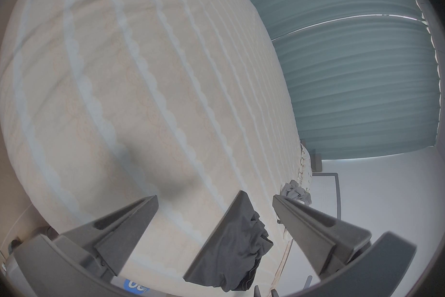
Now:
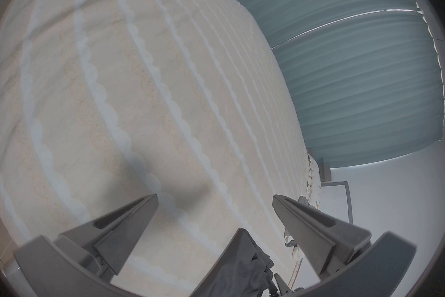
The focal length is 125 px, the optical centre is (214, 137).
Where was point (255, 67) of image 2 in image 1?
[255, 57]
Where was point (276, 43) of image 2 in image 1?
[277, 36]
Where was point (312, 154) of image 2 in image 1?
[304, 144]
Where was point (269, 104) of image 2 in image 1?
[267, 91]
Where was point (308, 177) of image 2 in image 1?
[300, 165]
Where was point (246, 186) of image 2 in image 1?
[246, 156]
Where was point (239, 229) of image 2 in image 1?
[240, 191]
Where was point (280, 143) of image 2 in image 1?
[275, 127]
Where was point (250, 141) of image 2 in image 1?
[250, 119]
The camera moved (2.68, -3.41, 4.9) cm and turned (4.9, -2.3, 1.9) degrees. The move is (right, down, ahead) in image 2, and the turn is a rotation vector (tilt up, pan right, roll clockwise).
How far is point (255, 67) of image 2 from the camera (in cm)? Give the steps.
In image 1: (255, 57)
Lens distortion: too large to triangulate
Depth by eye: about 42.6 cm
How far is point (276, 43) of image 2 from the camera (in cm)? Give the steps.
In image 1: (277, 36)
Lens distortion: too large to triangulate
Depth by eye: about 105.9 cm
